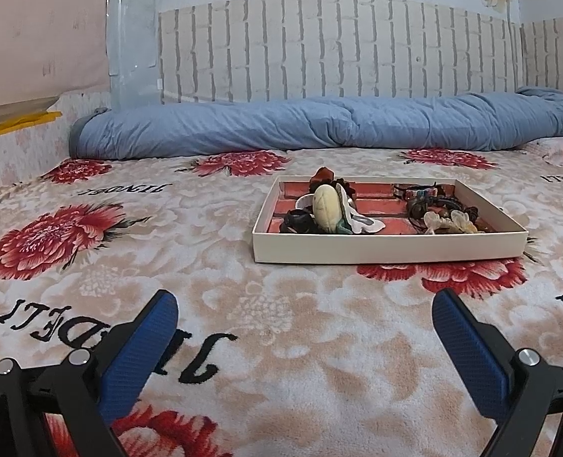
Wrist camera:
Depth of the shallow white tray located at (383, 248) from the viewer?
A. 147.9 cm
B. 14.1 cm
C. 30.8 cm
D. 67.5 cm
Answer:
C. 30.8 cm
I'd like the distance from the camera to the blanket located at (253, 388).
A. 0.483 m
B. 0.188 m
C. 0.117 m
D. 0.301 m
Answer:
B. 0.188 m
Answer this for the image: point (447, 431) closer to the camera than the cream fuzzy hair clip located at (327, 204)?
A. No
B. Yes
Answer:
B. Yes
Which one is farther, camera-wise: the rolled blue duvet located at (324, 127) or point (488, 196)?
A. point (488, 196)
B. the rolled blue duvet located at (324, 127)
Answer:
B. the rolled blue duvet located at (324, 127)
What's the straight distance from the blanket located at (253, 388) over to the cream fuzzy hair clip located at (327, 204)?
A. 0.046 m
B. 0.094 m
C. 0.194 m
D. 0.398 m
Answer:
C. 0.194 m
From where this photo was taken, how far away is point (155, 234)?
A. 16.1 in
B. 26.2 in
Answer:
A. 16.1 in
